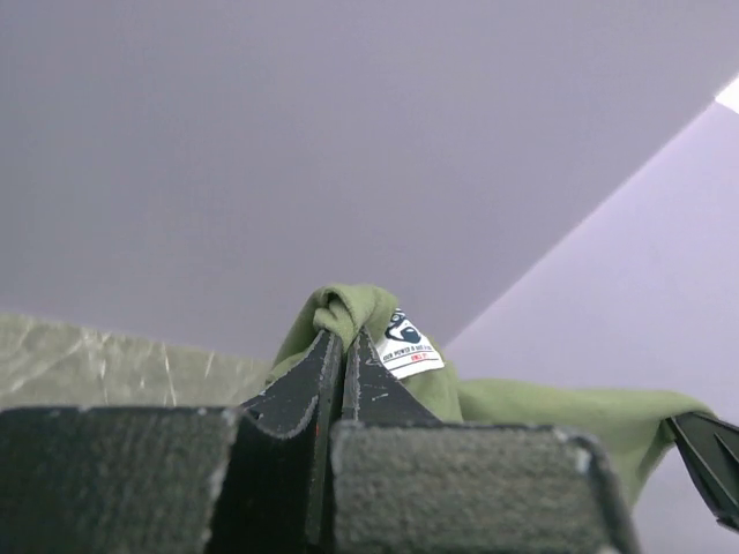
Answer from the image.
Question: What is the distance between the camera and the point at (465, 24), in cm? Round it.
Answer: 56 cm

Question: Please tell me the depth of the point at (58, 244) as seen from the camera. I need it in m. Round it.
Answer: 0.60 m

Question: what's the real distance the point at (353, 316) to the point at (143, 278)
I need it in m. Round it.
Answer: 0.64 m

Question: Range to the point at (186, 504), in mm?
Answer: 30 mm

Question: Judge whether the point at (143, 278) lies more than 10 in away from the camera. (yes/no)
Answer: yes

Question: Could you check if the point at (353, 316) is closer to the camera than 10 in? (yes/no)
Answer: yes

